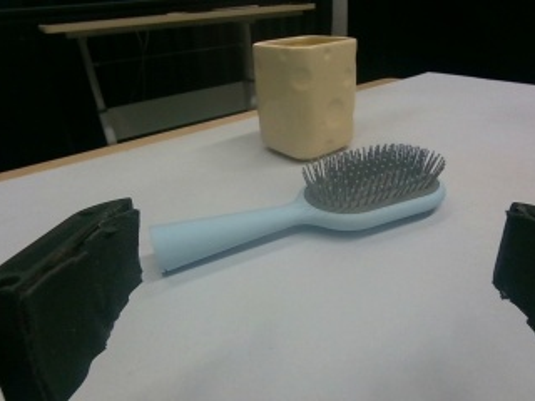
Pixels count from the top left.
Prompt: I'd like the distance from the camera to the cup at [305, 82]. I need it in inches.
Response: 12.9 inches.

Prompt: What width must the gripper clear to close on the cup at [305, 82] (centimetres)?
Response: 10.1 centimetres.

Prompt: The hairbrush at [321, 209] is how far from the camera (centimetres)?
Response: 25.3 centimetres.

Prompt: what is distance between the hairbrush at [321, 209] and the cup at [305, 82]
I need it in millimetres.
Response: 136 millimetres.

